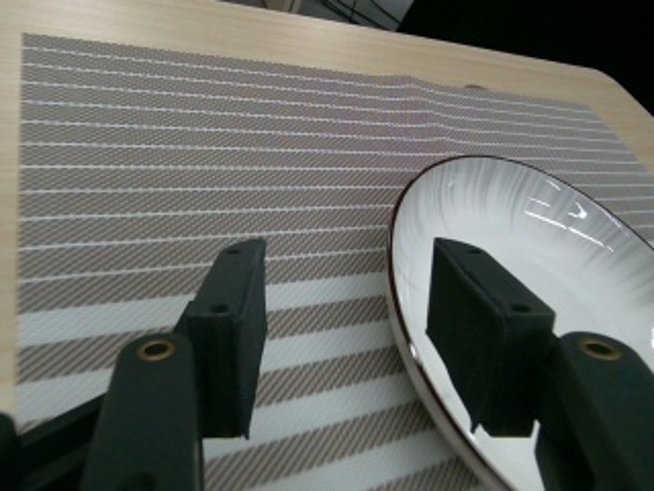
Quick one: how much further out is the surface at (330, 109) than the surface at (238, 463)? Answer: 12.9cm behind.
